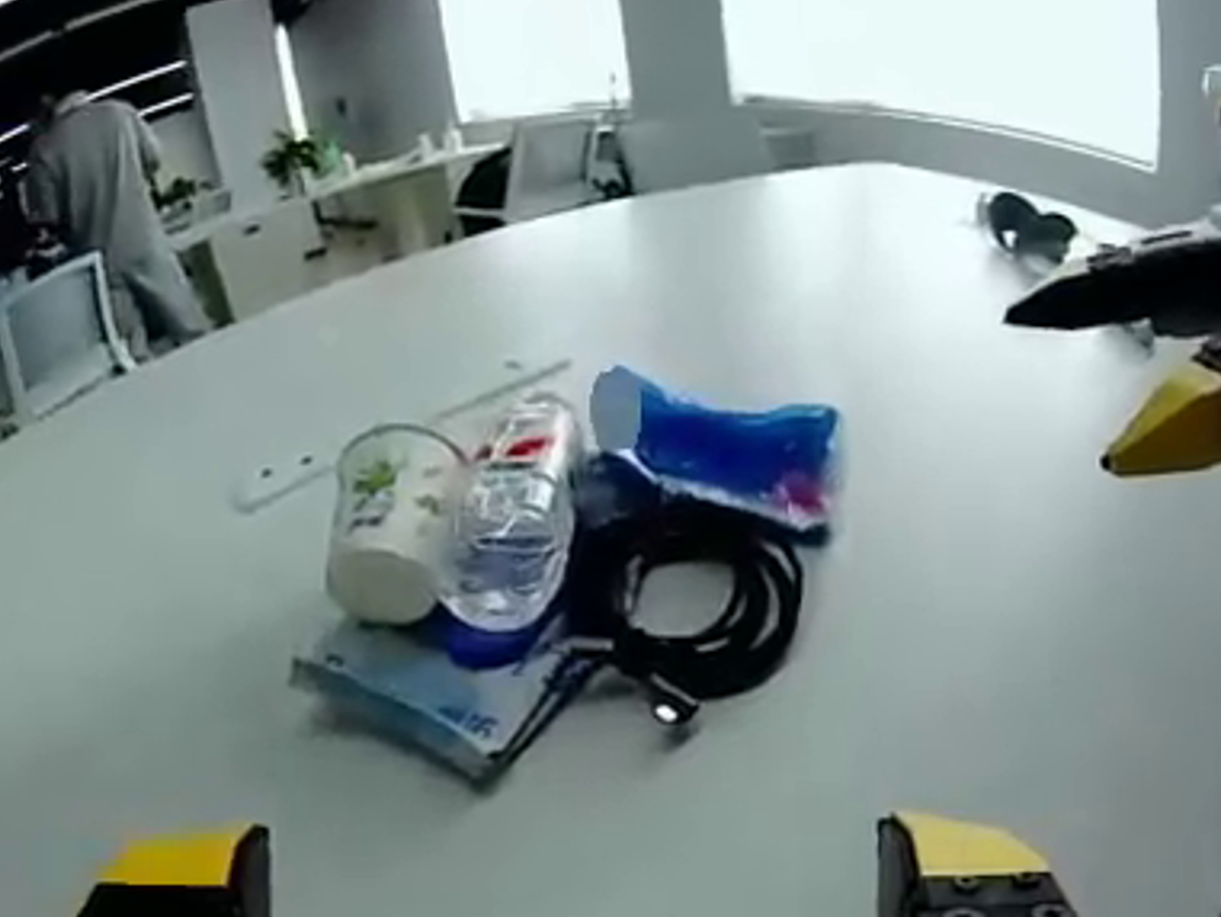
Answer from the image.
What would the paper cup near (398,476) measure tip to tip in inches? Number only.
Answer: 3.9
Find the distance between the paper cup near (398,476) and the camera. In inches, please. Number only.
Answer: 12.4
